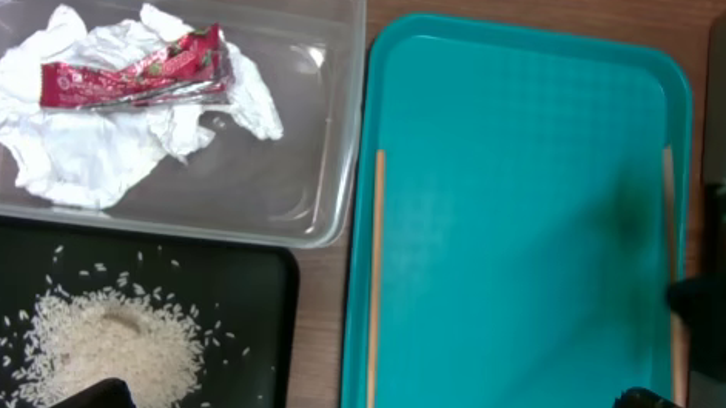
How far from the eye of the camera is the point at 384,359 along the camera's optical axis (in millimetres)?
417

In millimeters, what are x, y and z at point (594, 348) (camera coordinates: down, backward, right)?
(132, -443, 211)

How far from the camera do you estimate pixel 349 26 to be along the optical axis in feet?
1.146

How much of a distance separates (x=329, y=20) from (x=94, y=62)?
0.590 feet

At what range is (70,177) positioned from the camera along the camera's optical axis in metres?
0.381

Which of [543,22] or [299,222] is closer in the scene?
[299,222]

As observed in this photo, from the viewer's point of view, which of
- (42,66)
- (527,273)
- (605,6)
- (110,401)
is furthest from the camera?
(605,6)

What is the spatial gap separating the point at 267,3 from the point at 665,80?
36.9cm

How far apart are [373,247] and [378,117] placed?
0.364ft

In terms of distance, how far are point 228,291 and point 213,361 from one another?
0.057m

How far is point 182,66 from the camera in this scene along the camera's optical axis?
1.225 ft

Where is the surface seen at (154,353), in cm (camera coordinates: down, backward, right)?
(11.8, -39.3, -16.4)

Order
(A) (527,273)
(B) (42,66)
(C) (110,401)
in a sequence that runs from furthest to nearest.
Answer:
(A) (527,273), (B) (42,66), (C) (110,401)

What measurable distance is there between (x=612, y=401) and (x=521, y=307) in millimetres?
125

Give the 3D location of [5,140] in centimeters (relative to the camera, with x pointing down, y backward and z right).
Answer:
(-4.6, -37.6, -26.3)

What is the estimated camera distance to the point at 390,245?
1.401 ft

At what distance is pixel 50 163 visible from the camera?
380mm

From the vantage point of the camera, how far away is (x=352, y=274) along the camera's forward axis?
0.414 metres

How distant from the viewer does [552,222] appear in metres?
0.448

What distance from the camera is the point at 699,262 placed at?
0.464 metres

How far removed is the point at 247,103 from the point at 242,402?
0.786 ft

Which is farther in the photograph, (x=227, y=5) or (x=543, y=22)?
(x=543, y=22)

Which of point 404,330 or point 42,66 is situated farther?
point 404,330
